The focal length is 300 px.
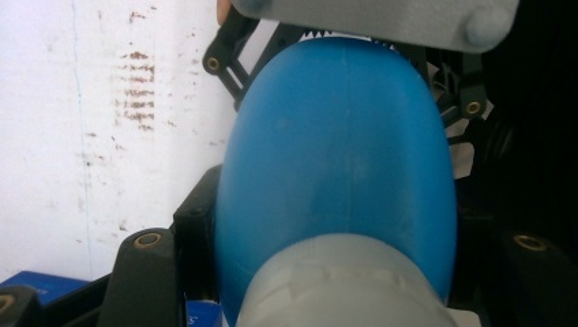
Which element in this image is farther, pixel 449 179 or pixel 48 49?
pixel 48 49

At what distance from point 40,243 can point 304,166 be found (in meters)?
0.39

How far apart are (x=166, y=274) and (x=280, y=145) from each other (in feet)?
0.12

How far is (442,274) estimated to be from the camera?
0.228 ft

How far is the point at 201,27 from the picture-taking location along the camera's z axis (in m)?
0.27

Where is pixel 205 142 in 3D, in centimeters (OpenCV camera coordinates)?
(-8.3, -2.2, 29.3)

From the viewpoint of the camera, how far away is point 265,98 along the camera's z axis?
78mm

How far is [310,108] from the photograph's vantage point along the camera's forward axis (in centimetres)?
7.3

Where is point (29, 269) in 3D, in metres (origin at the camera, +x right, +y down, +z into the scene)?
(-0.294, 0.118, 0.333)

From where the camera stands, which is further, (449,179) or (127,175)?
(127,175)

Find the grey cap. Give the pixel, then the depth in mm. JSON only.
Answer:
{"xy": [341, 286], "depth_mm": 50}

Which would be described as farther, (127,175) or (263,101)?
(127,175)

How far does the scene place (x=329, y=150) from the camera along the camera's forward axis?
70mm

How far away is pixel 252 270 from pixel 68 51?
32.1cm

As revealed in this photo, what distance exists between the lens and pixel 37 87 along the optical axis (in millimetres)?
289

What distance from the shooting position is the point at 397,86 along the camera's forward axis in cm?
7.4

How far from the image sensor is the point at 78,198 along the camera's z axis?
31.3 centimetres

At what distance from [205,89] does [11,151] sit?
0.22 meters
